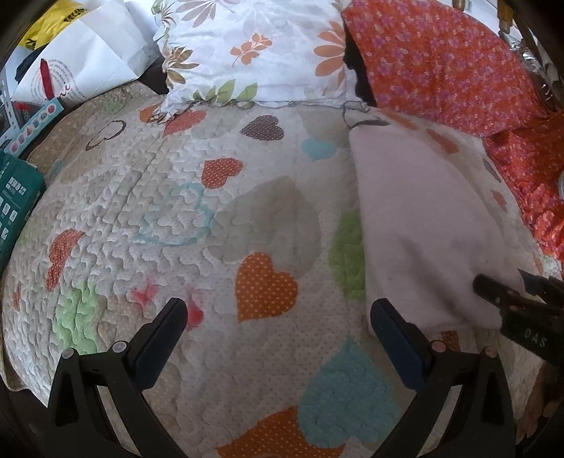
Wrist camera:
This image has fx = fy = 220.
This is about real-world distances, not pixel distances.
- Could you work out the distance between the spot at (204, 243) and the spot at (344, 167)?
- approx. 20.1 cm
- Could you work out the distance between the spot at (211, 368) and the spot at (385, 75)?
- approx. 63.2 cm
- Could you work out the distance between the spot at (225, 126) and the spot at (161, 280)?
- approx. 27.5 cm
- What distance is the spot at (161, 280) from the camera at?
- approx. 17.5 cm
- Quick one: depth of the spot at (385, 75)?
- approx. 37.6 cm
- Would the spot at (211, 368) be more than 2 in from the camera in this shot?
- yes
